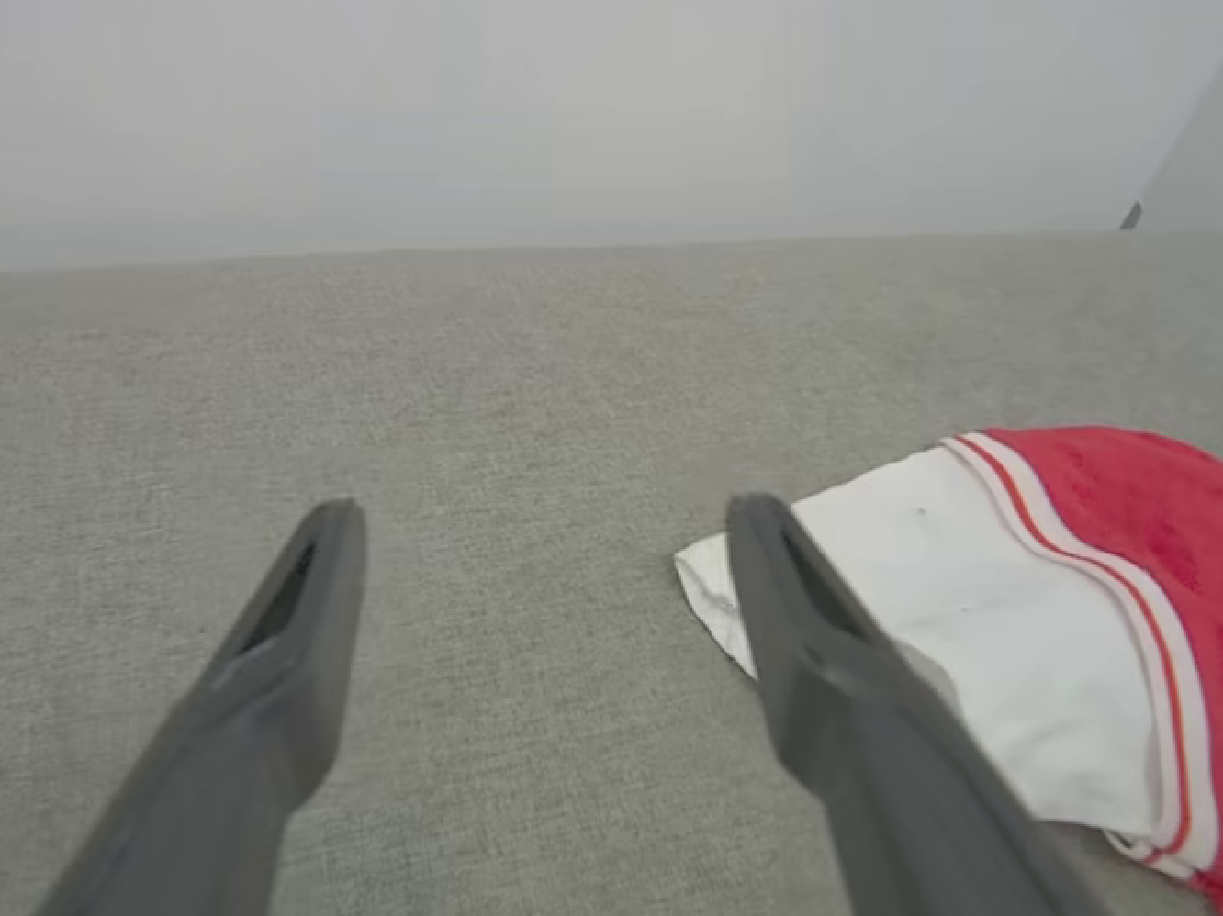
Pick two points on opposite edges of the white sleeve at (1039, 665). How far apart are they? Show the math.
True size ≈ 12.7 cm
Edges: (879, 468), (1157, 810)
Size in the image = √((1157 - 879)² + (810 - 468)²) = 441 px
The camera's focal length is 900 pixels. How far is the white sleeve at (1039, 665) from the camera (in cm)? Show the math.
Distance = focal length × true size / size in the image = 900 × 12.7 / 441 = 25.9 cm
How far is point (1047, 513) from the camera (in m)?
0.28
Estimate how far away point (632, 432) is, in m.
0.32
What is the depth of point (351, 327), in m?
0.35
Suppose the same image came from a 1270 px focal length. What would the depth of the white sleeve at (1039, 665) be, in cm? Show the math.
Distance = focal length × true size / size in the image = 1270 × 12.7 / 441 = 36.6 cm
